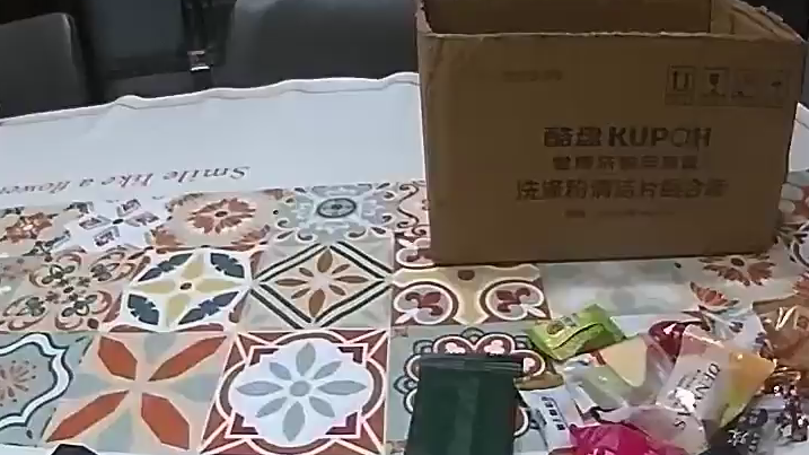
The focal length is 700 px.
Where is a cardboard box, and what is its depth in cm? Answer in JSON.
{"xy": [588, 120], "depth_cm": 37.4}
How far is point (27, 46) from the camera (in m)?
0.890
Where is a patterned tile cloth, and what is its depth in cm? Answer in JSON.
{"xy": [269, 320], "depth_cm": 40.1}
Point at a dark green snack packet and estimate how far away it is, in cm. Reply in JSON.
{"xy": [463, 426], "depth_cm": 30.5}
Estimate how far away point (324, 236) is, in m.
0.483
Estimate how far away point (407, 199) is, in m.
0.522
